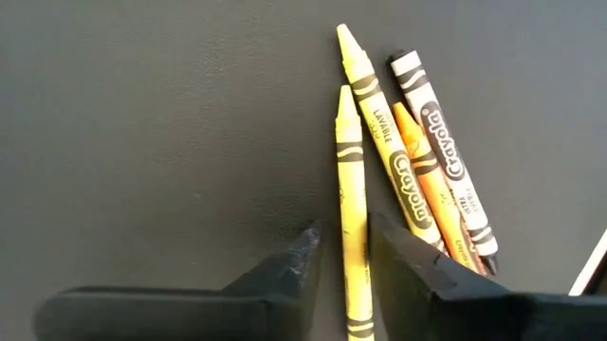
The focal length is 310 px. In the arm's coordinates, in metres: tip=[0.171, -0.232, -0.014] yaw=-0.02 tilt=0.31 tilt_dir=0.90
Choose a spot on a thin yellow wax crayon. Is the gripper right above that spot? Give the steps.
Thin yellow wax crayon: pixel (351, 208)
Going straight down, the gripper lands at: (334, 226)
Offset right in the picture ≈ 0.004 m
Offset up in the picture ≈ 0.008 m
Picture right, in the arm's axes = (cos(yaw), sin(yaw)) = (cos(-0.02), sin(-0.02)) = (1.000, -0.020)
Picture up, in the arm's axes = (-sin(yaw), cos(yaw)) = (0.020, 1.000)
Move = offset right · picture right + offset up · picture up = 0.004 · (1.000, -0.020) + 0.008 · (0.020, 1.000) = (0.004, 0.008) m
New position = tip + move = (0.171, -0.232) + (0.004, 0.008) = (0.175, -0.224) m
Length of the move = √(0.004² + 0.008²) = 0.009 m
Lined up (within 0.02 m)? 0.009 < 0.02, so yes
